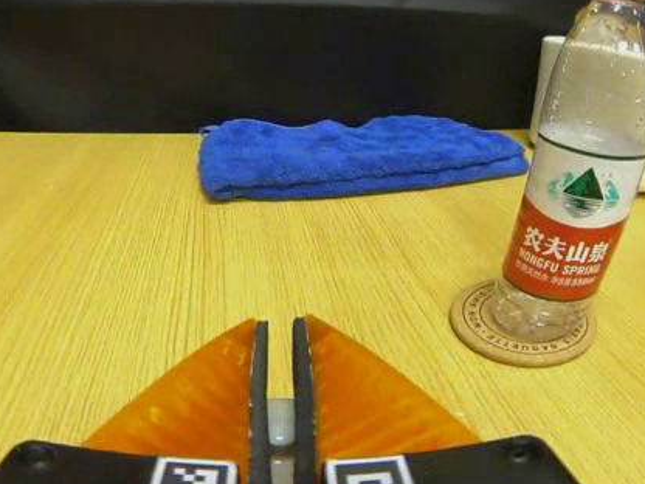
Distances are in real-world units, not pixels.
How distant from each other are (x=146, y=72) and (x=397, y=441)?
558 millimetres

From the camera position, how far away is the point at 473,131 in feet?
1.75

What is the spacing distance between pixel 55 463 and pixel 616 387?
0.24 meters

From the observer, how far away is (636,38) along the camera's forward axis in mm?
166

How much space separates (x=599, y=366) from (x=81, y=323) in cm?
27.6

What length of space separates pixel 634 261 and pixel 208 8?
0.52 meters

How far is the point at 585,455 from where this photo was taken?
0.576 feet

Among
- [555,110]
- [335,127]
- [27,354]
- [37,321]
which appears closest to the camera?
[555,110]

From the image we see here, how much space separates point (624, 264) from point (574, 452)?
0.667 feet

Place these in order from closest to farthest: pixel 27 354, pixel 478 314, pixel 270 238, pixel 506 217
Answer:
pixel 27 354
pixel 478 314
pixel 270 238
pixel 506 217

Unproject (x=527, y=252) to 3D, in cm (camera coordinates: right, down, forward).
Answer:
(9.9, 1.0, 22.7)

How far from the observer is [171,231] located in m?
0.36

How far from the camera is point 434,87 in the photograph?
0.57 m

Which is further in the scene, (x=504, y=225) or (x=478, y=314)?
(x=504, y=225)

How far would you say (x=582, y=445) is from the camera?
0.593ft

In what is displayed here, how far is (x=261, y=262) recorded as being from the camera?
328 millimetres

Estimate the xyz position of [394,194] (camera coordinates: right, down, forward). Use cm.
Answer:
(6.6, -4.8, 44.9)

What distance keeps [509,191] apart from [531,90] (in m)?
0.24

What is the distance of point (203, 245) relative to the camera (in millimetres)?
344

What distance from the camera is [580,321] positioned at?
25.3 cm

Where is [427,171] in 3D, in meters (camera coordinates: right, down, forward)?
(0.101, -0.074, 0.463)

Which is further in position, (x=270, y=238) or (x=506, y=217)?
(x=506, y=217)

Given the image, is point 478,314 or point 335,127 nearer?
point 478,314
